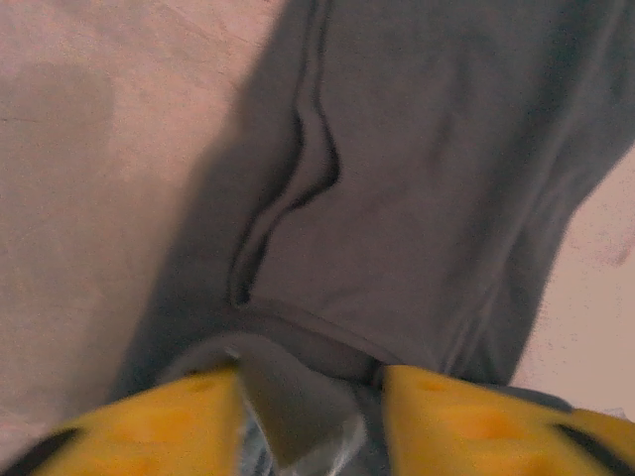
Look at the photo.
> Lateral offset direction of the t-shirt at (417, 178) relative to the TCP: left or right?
right
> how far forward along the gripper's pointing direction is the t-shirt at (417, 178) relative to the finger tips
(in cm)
approximately 11.1 centimeters
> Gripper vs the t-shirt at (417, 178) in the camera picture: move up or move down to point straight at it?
up
